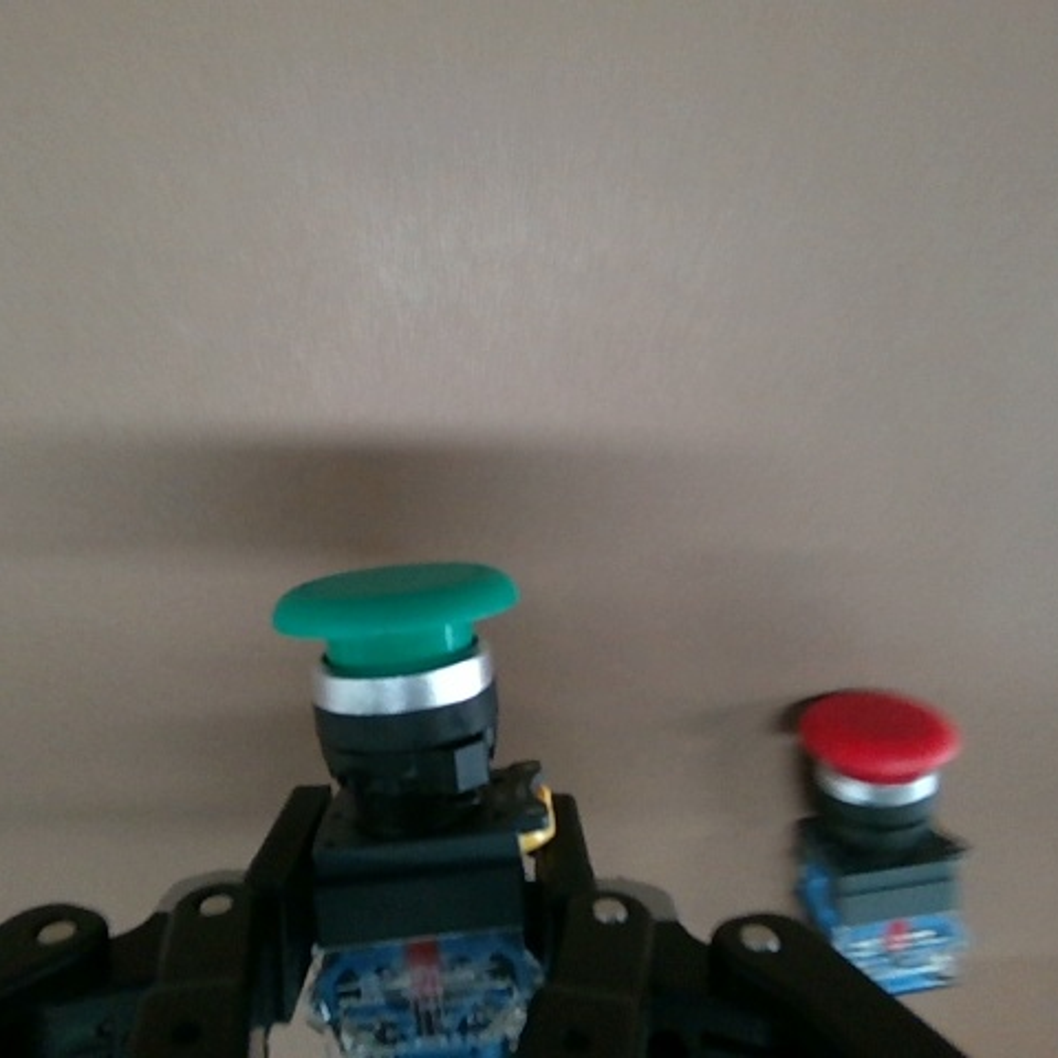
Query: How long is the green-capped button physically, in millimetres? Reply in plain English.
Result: About 38 millimeters, I think.
